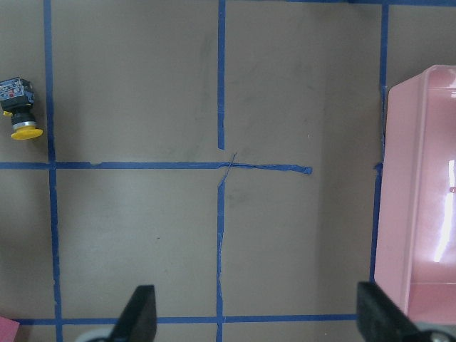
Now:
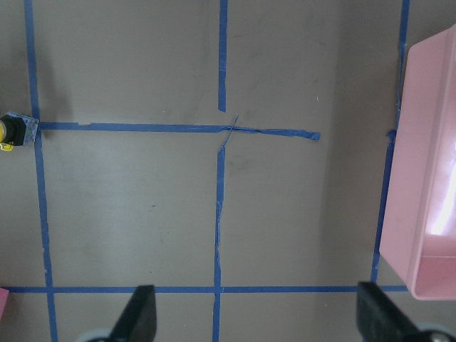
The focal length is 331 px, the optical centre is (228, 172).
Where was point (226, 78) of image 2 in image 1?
[225, 120]
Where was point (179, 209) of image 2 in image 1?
[183, 240]
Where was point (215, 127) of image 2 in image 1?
[215, 164]
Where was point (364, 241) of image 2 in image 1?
[359, 269]
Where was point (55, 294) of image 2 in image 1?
[63, 326]
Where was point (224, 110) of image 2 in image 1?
[223, 148]
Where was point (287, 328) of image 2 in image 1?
out of view
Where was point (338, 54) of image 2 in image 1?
[325, 96]
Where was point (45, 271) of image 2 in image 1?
[55, 303]
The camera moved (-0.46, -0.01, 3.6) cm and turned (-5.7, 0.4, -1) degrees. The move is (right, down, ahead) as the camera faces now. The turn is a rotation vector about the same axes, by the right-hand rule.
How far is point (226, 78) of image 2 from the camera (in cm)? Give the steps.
Match in image 1: (225, 120)
Lens distortion: small
Corrected for the turn = (225, 120) rotated by (5.7, -0.4, 1) degrees = (224, 86)
Disparity in y = 86 − 78 = 8 px, too small to triangulate
Estimated depth ≈ 43.4 cm
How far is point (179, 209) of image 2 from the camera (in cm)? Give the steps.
Match in image 1: (183, 240)
Lens distortion: small
Corrected for the turn = (183, 240) rotated by (5.7, -0.4, 1) degrees = (180, 206)
Disparity in y = 206 − 209 = -3 px, too small to triangulate
Estimated depth ≈ 46.5 cm
